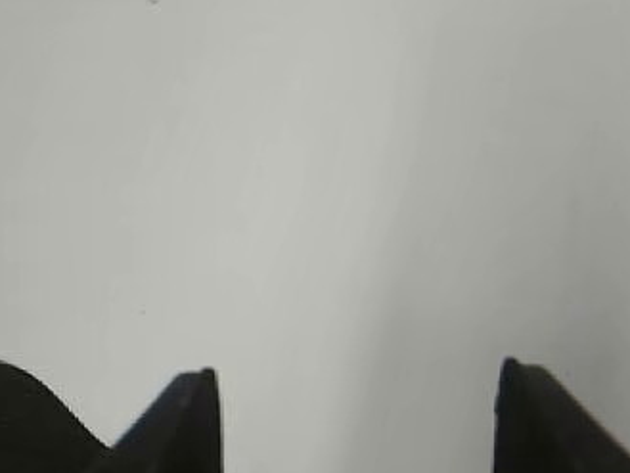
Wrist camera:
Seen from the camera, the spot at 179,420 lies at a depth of 10.2 cm.
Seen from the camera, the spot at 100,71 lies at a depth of 34.5 cm.
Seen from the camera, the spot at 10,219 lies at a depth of 32.9 cm.
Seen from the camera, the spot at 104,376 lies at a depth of 31.0 cm.
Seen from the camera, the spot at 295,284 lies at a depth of 31.6 cm.
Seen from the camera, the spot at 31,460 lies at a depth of 104.1 cm.
